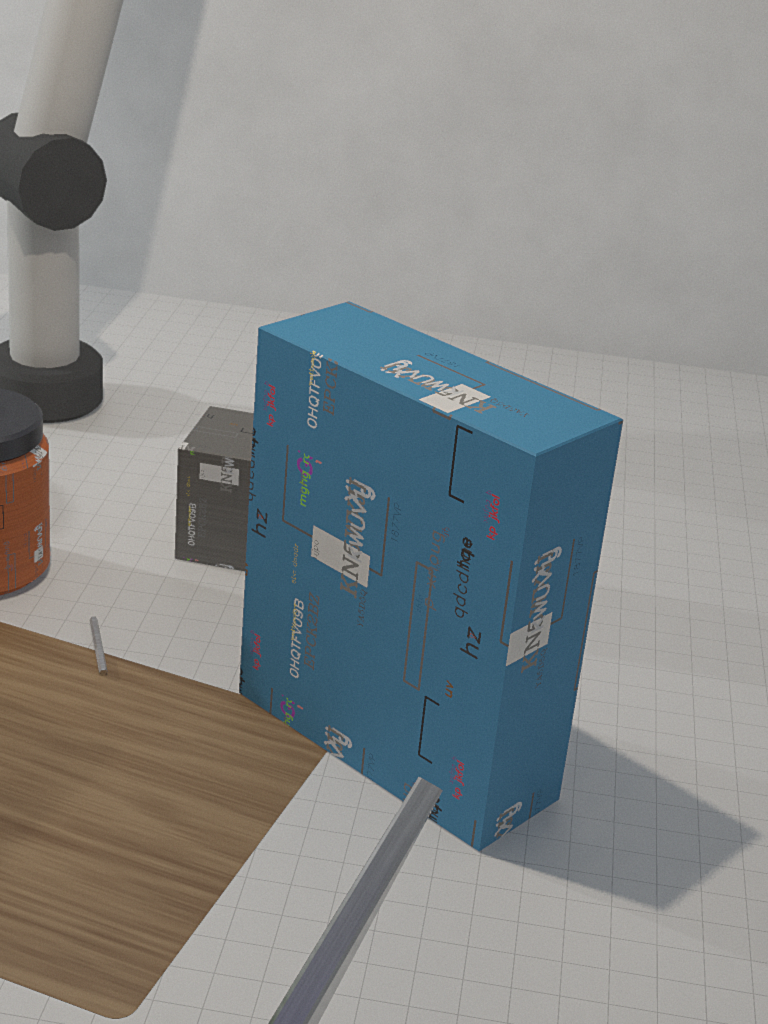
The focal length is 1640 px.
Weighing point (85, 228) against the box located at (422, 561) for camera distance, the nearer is the box located at (422, 561).
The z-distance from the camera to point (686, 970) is 694 millimeters.
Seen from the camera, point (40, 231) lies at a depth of 1057 millimeters.
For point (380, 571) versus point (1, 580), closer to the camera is point (380, 571).
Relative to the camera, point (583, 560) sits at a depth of 717 millimeters.
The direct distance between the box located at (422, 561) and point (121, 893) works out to 193 millimeters.
